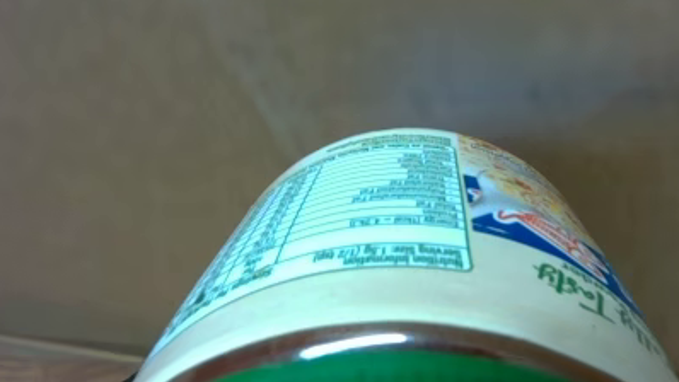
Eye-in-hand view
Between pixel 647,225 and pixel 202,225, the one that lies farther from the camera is pixel 202,225.
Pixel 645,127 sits thirteen centimetres from the camera.
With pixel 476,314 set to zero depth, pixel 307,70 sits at eight centimetres.
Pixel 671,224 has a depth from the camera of fifteen centimetres.
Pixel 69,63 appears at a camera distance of seventeen centimetres.
